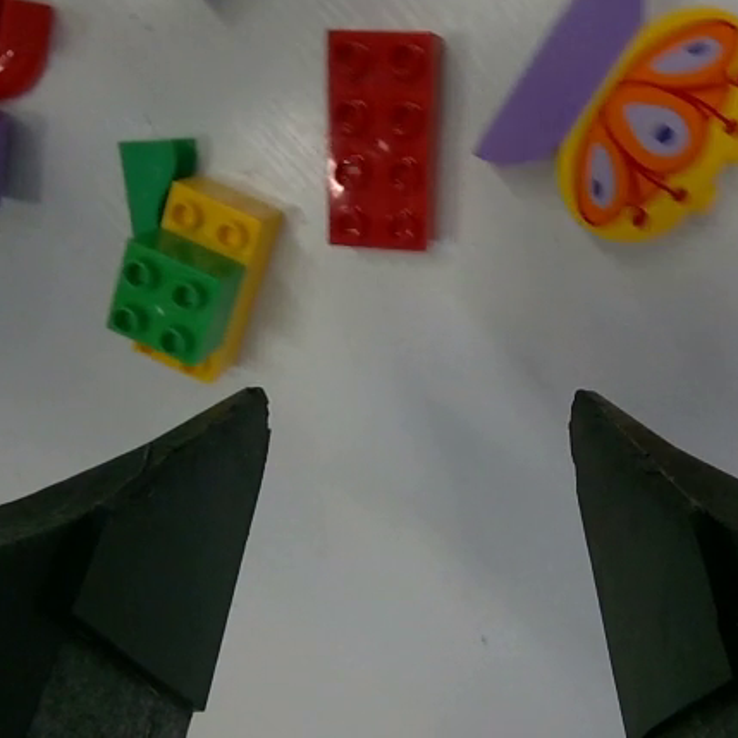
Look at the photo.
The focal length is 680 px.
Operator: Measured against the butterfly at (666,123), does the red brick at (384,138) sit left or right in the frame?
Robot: Left.
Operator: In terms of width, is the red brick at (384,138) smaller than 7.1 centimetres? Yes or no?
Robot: Yes.
